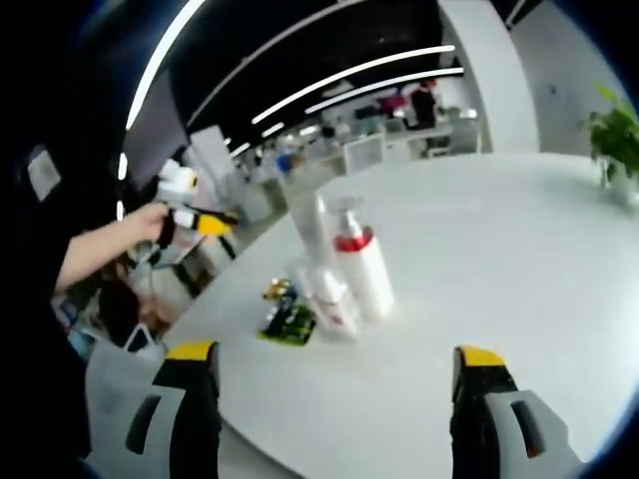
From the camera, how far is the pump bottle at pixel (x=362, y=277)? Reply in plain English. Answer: Around 23.7 cm.
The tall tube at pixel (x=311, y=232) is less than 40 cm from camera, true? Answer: Yes
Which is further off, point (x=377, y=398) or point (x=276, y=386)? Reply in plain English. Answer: It would be point (x=276, y=386).
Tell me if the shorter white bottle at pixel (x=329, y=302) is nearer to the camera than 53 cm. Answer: Yes
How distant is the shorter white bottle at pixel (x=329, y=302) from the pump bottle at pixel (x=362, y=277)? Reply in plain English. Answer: Best guess: 4.7 cm.
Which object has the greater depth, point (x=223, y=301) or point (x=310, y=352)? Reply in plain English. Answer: Point (x=223, y=301), it's more distant.
